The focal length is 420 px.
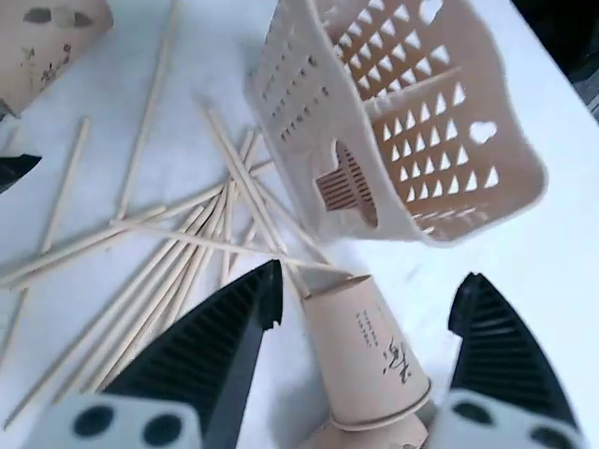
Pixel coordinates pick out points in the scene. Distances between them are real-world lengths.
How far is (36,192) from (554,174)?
0.428m

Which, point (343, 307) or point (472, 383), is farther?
point (343, 307)

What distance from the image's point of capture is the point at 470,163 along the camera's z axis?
0.234 metres

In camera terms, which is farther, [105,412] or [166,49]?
[166,49]

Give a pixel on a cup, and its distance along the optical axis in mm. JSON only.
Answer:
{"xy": [365, 349], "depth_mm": 255}

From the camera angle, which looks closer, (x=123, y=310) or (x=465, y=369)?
(x=465, y=369)

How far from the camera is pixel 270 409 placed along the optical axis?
12.20 inches

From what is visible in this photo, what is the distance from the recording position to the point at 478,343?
3.74 inches

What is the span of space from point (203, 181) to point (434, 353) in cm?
23.2

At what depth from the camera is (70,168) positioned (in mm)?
282

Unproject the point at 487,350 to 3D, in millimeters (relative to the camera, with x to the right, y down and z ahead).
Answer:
(39, 27, 93)

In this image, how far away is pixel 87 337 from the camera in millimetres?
281

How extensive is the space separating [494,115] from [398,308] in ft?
0.601

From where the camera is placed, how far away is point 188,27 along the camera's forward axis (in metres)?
0.316

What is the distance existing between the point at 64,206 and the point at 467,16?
265 millimetres

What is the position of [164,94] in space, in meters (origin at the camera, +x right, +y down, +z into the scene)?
(-0.104, -0.094, 0.306)

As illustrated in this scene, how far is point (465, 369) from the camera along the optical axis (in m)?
0.087

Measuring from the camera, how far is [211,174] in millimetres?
310
